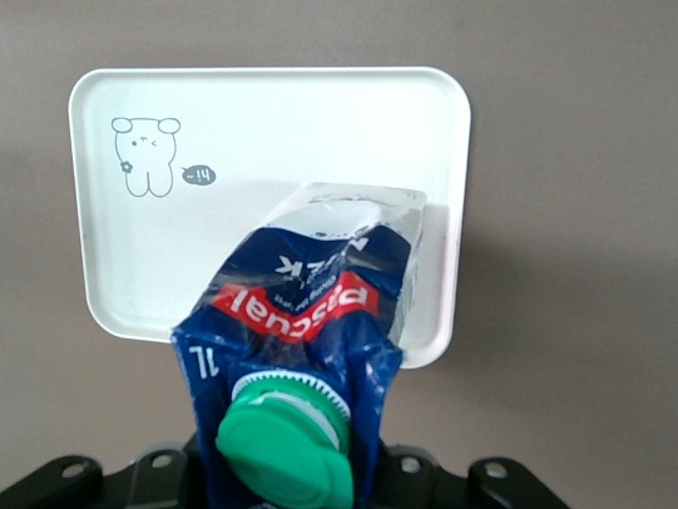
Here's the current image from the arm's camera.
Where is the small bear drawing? The bear drawing is on the white tray, next to a small dark speech bubble.
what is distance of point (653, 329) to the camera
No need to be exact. about 35 centimeters
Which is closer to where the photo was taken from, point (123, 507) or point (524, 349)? point (123, 507)
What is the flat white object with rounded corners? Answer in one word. Tray
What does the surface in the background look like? It is a plain, smooth, grayish-brown surface.
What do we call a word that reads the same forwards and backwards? A word that reads the same in both directions is called a palindrome.
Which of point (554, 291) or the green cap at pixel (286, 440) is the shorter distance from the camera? the green cap at pixel (286, 440)
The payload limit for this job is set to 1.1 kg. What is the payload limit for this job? The payload limit is 1.1 kg.
